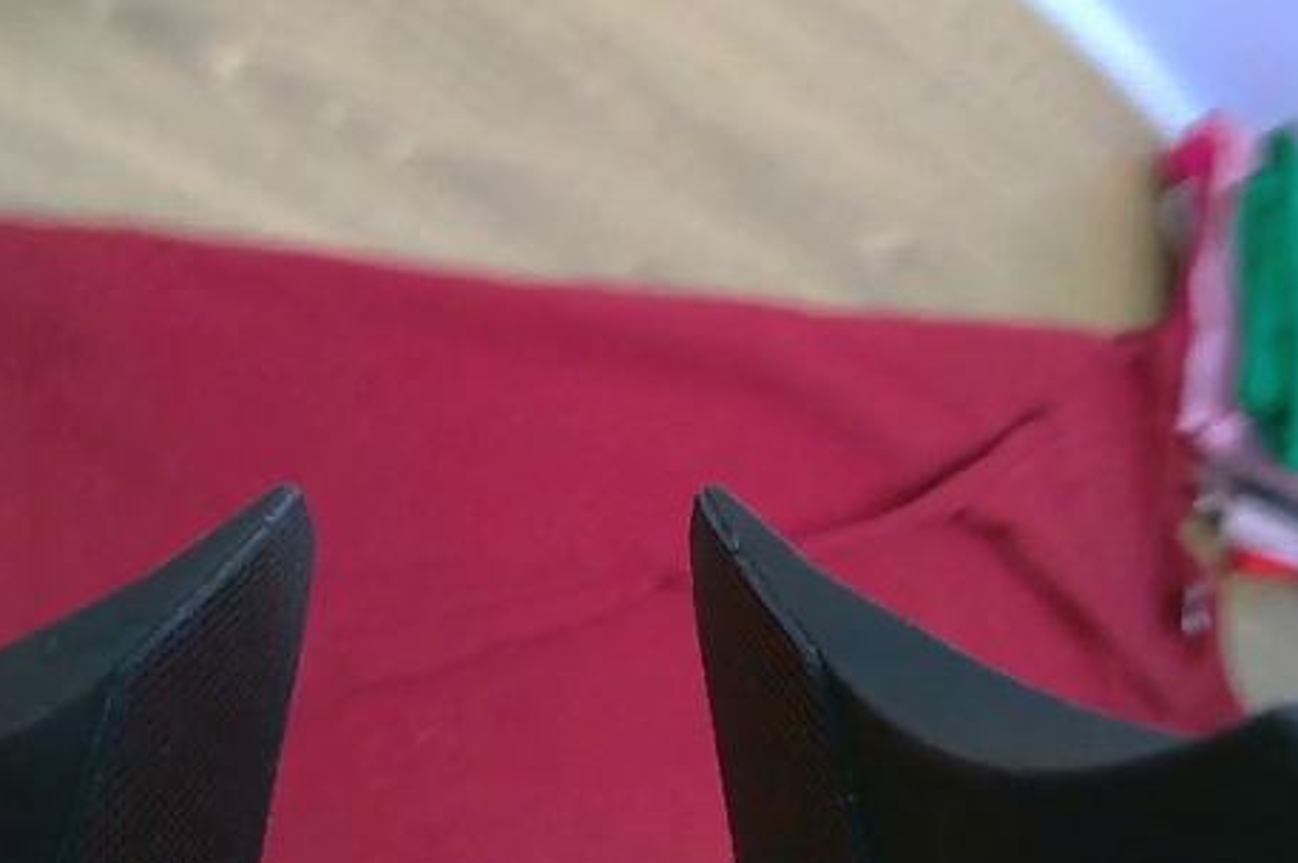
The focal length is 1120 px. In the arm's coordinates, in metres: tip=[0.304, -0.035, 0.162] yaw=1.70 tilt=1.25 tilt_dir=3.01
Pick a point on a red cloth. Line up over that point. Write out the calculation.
Red cloth: pixel (478, 415)
Going straight down, the gripper lands at: (124, 589)
Offset right in the picture ≈ 0.099 m
Offset up in the picture ≈ 0.058 m
Picture right, in the arm's axes = (cos(yaw), sin(yaw)) = (cos(1.70), sin(1.70)) = (-0.129, 0.992)
Picture up, in the arm's axes = (-sin(yaw), cos(yaw)) = (-0.992, -0.129)
Move = offset right × picture right + offset up × picture up = 0.099 × (-0.129, 0.992) + 0.058 × (-0.992, -0.129) = (-0.070, 0.091) m
Target = tip + move = (0.304, -0.035) + (-0.070, 0.091) = (0.234, 0.056) m
Distance to move = √((-0.070)² + 0.091²) = 0.115 m
Lined up before moving (within 0.02 m)? 0.115 ≥ 0.02, so no
